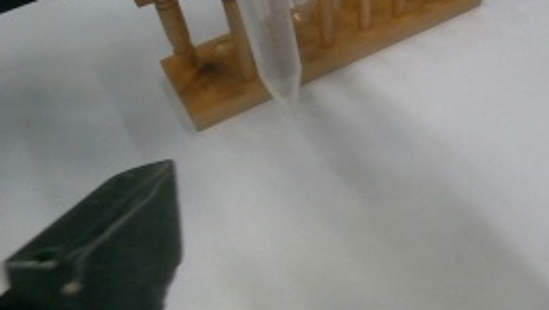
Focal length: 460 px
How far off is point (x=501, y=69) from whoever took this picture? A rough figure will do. Its depth is about 12in.
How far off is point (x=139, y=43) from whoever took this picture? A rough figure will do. Its depth is about 15in.
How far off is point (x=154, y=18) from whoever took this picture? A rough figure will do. Its depth is about 16in.
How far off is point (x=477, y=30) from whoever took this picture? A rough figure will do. Its depth is about 13in.
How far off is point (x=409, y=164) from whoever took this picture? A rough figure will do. Its depth is about 10in.
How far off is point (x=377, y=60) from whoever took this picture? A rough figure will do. Its depth is about 13in.
